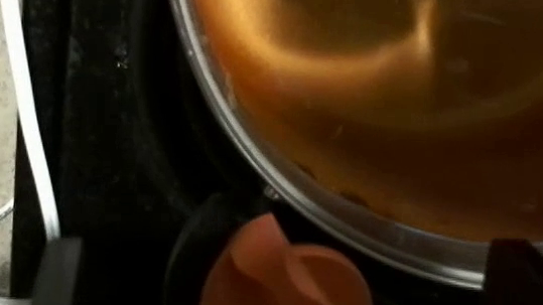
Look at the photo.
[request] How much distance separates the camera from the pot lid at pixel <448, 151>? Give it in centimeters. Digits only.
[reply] 35.4
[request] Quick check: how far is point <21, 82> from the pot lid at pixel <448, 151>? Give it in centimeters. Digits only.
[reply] 19.3
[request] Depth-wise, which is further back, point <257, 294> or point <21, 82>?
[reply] point <21, 82>
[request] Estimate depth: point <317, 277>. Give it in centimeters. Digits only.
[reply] 21.7
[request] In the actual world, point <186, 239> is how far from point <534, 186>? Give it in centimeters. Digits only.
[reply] 16.9
